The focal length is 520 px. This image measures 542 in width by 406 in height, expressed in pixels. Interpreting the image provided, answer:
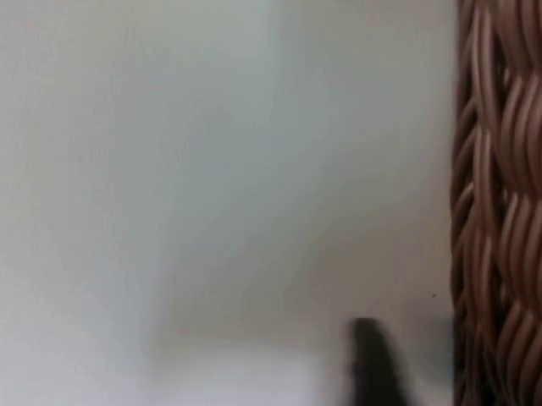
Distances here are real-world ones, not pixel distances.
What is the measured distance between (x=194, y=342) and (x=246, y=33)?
7.1 cm

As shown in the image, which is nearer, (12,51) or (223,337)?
(12,51)

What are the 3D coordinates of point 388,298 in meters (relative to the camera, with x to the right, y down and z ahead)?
(0.029, 0.022, 0.135)

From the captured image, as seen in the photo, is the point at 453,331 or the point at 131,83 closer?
the point at 131,83

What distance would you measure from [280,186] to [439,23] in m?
0.054

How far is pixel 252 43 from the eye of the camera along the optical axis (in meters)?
0.112

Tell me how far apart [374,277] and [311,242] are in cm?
2.0

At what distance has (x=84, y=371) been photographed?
4.52 inches

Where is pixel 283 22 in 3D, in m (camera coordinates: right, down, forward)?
(0.002, -0.041, 0.113)

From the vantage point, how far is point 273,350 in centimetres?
12.8

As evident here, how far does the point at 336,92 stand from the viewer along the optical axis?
0.120 metres

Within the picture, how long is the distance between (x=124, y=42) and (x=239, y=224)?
0.148 ft

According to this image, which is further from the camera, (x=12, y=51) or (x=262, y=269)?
(x=262, y=269)

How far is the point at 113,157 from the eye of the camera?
108 mm

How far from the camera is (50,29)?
10.0cm

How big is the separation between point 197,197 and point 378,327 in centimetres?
5.8

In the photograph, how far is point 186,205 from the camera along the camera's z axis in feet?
0.376

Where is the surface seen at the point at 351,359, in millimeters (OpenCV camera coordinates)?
(19, 37, 130)

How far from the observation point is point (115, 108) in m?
0.106

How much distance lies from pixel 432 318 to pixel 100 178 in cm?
9.1

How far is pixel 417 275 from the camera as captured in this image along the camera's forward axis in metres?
0.137
